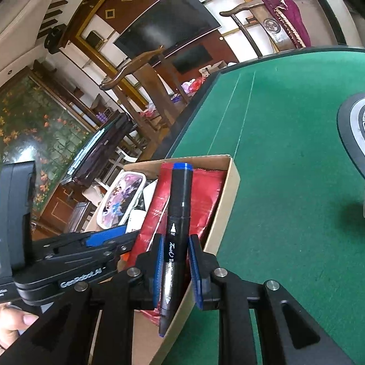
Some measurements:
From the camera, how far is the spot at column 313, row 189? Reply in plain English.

Its depth is about 12.7 cm.

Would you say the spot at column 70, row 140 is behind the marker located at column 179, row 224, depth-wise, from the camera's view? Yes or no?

yes

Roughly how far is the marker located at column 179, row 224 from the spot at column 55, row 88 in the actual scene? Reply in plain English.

Somewhere around 365.3 cm.

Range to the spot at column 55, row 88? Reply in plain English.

It's roughly 223.2 cm from the lens.

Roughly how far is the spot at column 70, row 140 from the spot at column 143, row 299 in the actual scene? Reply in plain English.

Somewhere around 320.8 cm.

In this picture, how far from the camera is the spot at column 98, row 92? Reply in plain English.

Depth: 261.5 cm.

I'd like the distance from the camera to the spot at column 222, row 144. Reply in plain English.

Depth: 25.3 cm.

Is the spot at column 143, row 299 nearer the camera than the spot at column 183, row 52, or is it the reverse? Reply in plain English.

It's the spot at column 143, row 299.

